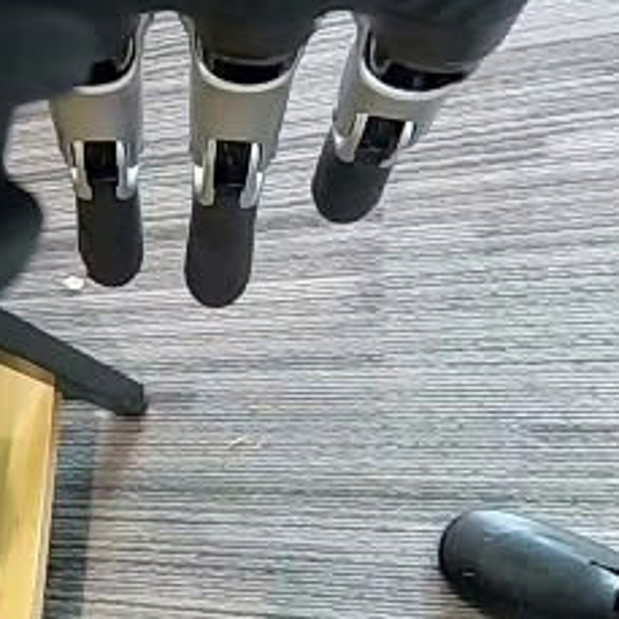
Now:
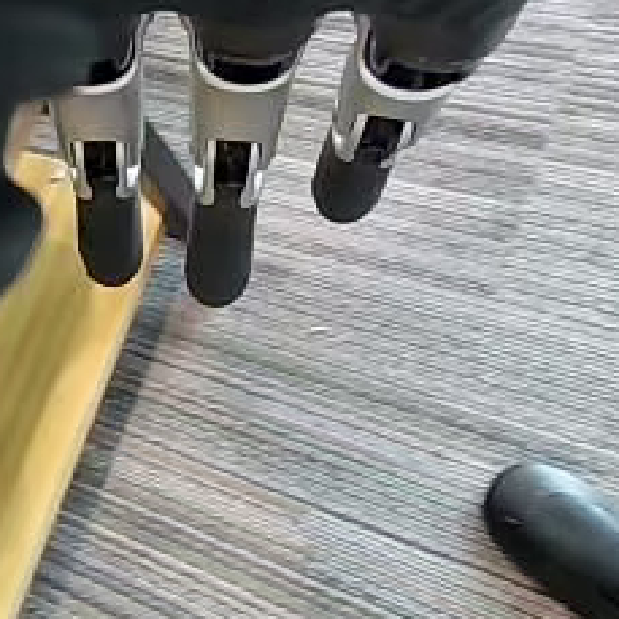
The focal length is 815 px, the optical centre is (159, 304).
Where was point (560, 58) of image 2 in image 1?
hidden
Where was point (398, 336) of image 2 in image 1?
[311, 426]
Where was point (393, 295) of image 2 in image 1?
[294, 389]
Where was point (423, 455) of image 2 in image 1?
[369, 534]
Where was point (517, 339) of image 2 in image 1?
[418, 396]
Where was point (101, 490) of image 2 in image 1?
out of view
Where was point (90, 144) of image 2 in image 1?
on the gripper
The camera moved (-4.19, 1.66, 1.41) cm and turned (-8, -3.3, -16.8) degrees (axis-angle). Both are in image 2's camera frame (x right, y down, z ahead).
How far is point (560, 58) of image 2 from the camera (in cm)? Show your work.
In image 1: hidden, so can't triangulate
Depth: about 57.5 cm
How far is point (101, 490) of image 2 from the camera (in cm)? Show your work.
In image 1: out of view, so can't triangulate
Depth: about 61.4 cm
